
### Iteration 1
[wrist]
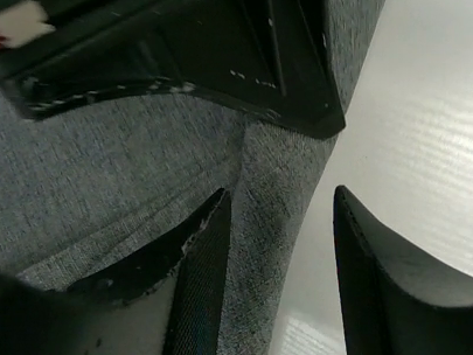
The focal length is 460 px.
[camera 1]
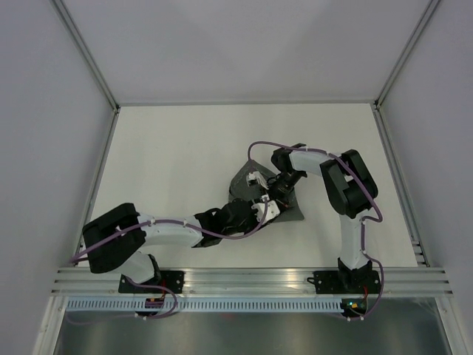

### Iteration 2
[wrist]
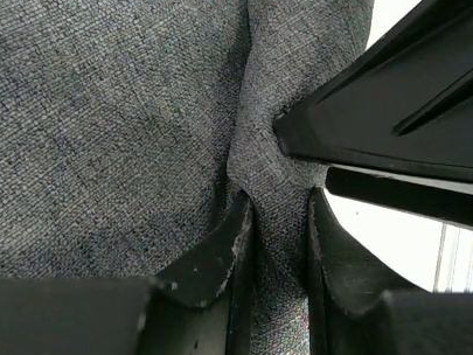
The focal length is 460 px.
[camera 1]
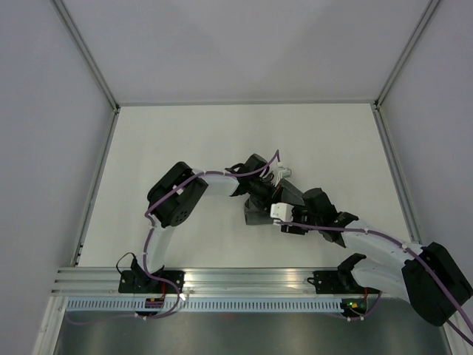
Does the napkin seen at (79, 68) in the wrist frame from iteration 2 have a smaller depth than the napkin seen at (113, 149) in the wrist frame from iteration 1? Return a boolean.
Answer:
true
